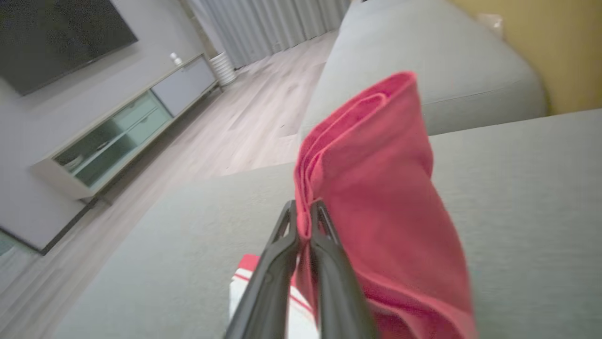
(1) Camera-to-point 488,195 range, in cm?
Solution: 25 cm
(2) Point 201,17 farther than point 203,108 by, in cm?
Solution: 47 cm
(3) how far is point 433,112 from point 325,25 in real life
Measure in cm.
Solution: 343 cm
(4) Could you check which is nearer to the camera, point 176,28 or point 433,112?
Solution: point 433,112
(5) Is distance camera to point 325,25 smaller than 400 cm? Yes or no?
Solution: yes
